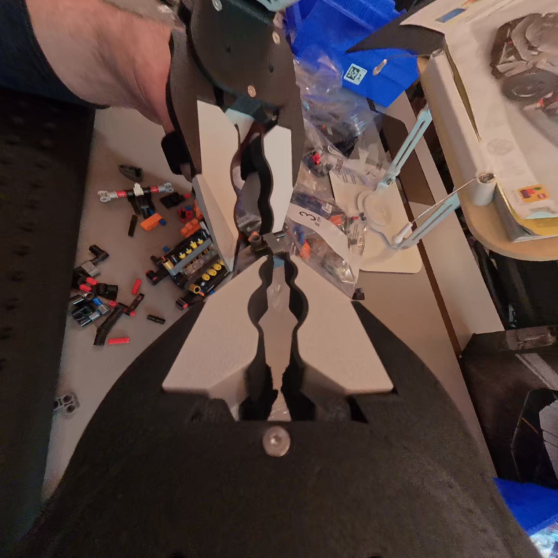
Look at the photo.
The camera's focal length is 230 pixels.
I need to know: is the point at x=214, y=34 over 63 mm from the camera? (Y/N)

Y

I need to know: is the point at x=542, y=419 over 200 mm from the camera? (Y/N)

Y

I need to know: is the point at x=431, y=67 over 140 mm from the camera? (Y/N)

Y

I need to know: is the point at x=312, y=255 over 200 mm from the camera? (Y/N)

Y

